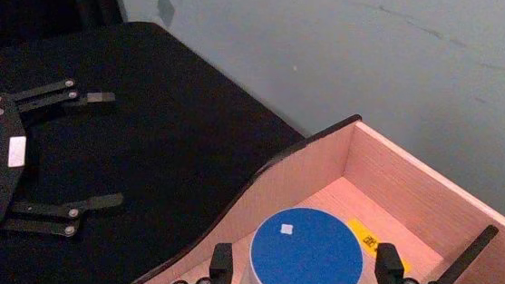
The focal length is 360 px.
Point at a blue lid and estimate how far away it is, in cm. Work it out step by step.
Position in the image: (305, 257)
Edges: (256, 232), (356, 282)
Span in the image = √((356 - 256)² + (282 - 232)²) = 112 px
Actual span ≈ 4.6 cm
Distance = focal length · actual span / span in the image = 360 · 4.6 / 112 = 14.8 cm
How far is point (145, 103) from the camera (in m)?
0.486
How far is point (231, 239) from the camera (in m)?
0.227
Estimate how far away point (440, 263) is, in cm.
22.9
